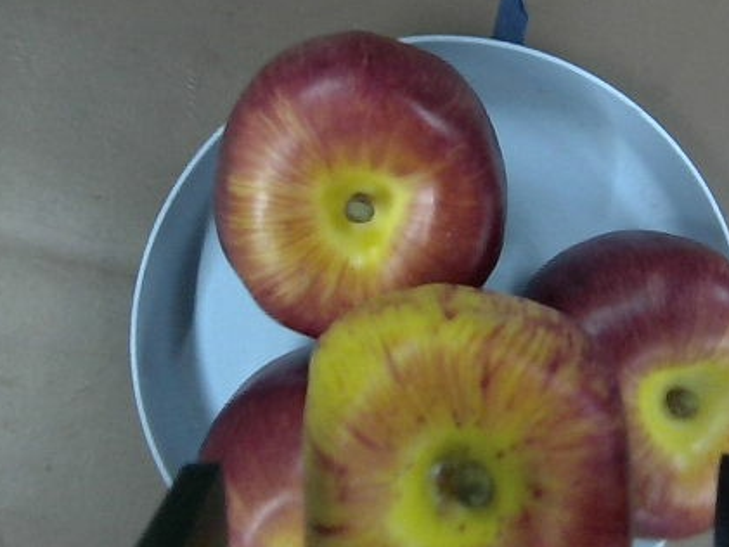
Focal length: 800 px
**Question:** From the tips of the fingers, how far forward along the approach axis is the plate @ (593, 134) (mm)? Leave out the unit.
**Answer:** 85

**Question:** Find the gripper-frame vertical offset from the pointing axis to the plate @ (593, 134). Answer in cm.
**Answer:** up 6.7

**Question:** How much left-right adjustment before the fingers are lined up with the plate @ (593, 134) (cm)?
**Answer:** right 4.3

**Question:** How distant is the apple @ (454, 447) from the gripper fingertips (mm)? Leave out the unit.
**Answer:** 36

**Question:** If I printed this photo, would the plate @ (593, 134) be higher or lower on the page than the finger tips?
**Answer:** higher

